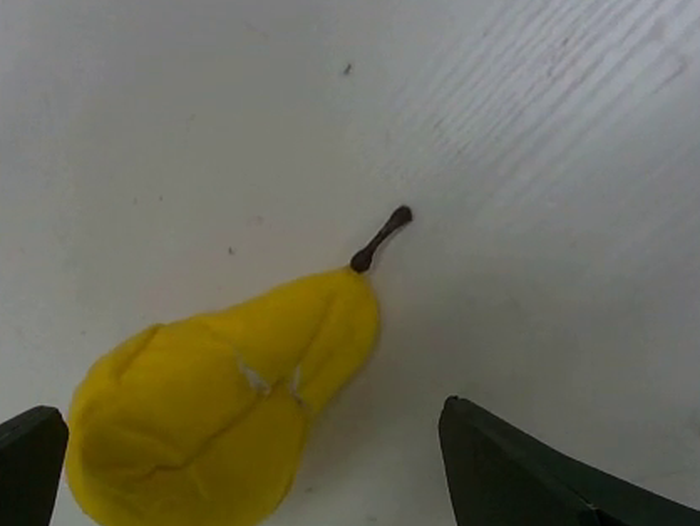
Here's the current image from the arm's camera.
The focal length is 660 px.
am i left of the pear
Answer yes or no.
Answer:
no
